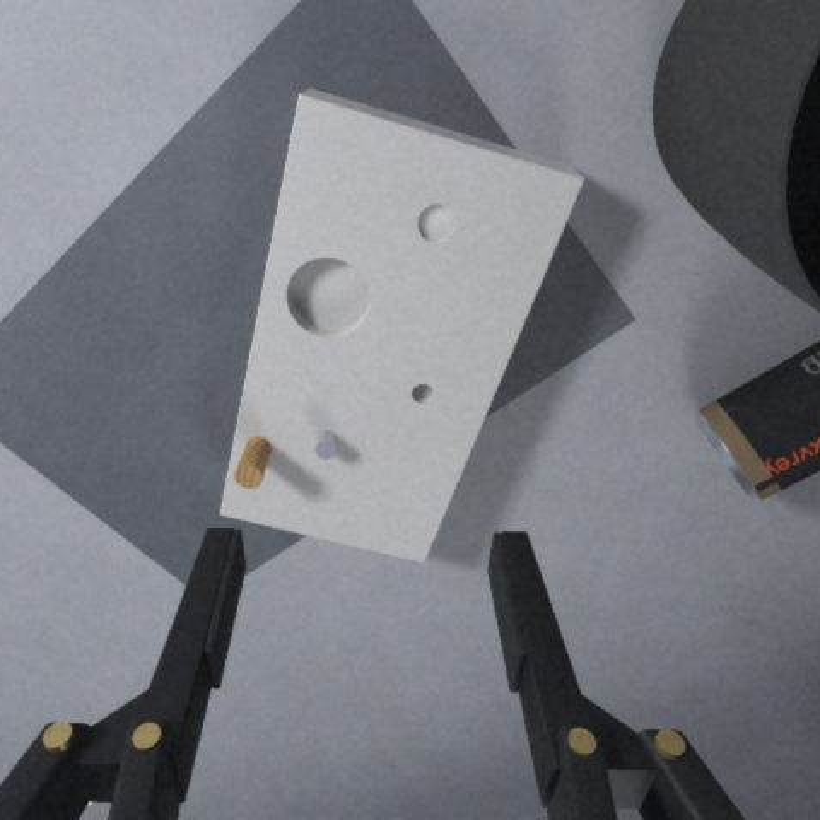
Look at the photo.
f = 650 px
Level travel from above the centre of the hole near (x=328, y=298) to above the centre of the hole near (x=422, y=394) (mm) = 66
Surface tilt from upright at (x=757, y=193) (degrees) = 0
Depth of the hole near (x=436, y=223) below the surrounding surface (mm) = 3
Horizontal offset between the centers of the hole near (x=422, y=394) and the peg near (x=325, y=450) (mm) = 55
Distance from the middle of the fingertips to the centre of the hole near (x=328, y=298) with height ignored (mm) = 27
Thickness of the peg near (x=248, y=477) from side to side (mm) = 14
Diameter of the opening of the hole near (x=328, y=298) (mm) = 38
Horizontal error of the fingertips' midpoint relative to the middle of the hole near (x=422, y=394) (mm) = 47
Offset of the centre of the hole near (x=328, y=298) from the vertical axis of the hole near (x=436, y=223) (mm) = 58
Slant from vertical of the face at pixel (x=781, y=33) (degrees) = 0
